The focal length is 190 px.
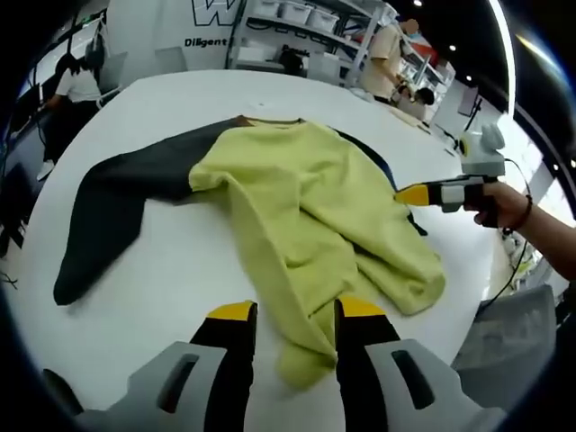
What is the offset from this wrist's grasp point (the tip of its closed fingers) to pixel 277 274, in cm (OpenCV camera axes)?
(-0.8, -0.8, 1.0)

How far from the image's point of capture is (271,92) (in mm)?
493

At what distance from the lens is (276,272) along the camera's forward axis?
135 millimetres

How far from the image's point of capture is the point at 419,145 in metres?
0.626

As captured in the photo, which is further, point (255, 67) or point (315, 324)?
point (255, 67)

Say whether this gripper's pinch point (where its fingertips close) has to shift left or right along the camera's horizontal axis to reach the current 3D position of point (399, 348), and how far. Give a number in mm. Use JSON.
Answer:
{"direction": "right", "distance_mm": 45}

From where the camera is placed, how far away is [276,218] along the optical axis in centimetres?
17.7

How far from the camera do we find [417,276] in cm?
15.0

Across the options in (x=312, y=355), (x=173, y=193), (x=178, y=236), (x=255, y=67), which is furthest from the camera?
(x=255, y=67)

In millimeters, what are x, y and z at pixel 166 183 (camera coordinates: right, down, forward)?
(-133, -35, 168)

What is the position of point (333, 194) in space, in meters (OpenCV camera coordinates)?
(0.046, -0.024, 0.211)

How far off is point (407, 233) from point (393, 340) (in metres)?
0.157

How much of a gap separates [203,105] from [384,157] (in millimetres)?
416

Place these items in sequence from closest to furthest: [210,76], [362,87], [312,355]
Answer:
[312,355] < [210,76] < [362,87]

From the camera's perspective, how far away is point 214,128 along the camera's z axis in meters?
0.265

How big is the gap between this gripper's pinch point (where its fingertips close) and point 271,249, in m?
0.033

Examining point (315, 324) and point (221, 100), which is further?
point (221, 100)

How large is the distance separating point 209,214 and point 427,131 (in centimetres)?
155.3

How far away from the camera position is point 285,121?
1.125 ft

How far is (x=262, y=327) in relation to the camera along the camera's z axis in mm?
121

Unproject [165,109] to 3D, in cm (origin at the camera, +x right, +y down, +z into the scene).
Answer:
(-27.6, -23.2, 29.8)

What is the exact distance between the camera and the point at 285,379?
9.7 cm

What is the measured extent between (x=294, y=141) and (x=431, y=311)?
12.06 inches

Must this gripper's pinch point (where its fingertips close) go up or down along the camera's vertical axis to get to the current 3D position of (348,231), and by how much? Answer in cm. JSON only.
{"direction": "up", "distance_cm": 3.6}

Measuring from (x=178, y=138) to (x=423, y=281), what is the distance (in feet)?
1.179

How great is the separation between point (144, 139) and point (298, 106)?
37.6 cm
